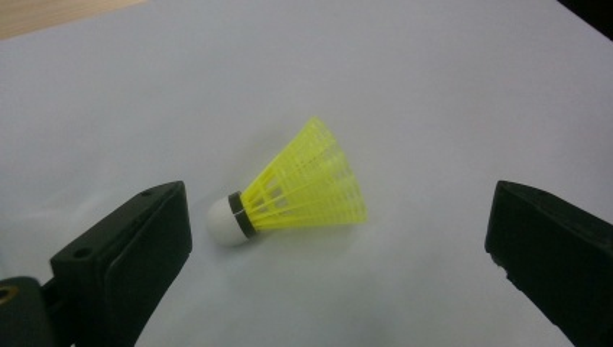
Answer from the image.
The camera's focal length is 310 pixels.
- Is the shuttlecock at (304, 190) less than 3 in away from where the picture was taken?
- no
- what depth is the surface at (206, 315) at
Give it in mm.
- approx. 163 mm
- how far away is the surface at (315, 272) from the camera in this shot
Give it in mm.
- approx. 183 mm
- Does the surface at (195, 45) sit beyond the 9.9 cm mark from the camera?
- yes
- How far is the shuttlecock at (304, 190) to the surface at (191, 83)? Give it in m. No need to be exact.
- approx. 0.13 m
